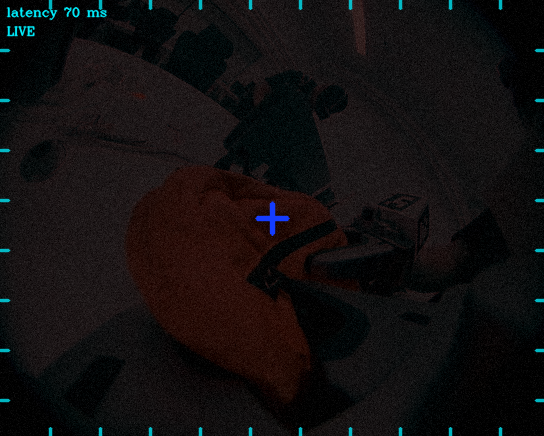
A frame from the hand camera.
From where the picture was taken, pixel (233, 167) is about 33 centimetres away.
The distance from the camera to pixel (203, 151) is 25 centimetres.
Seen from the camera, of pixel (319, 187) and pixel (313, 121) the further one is pixel (319, 187).
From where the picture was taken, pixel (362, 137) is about 171 centimetres away.
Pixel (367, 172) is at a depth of 174 centimetres.
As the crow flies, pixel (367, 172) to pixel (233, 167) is 225 centimetres.
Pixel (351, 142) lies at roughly 180 centimetres from the camera.
